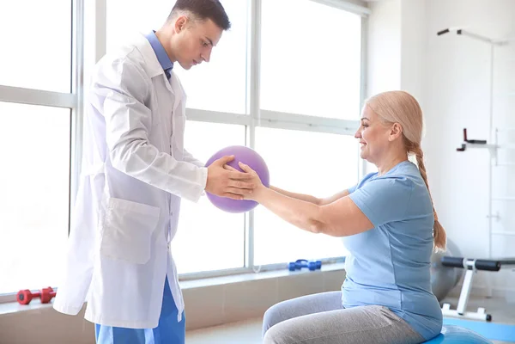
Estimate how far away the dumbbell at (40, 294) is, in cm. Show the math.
Edge pixels: (16, 298), (55, 294)
Actual size ≈ 20.5 cm
Apparent size = √((55 − 16)² + (298 − 294)²) = 39 px
Focal length ≈ 570 px
Distance from the camera = focal length × actual size / apparent size = 570 × 20.5 / 39 = 299.6 cm
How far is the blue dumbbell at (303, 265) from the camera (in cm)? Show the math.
Edge pixels: (288, 265), (321, 264)
Actual size ≈ 26.6 cm
Apparent size = √((321 − 288)² + (265 − 264)²) = 33 px
Distance from the camera = focal length × actual size / apparent size = 570 × 26.6 / 33 = 459.5 cm
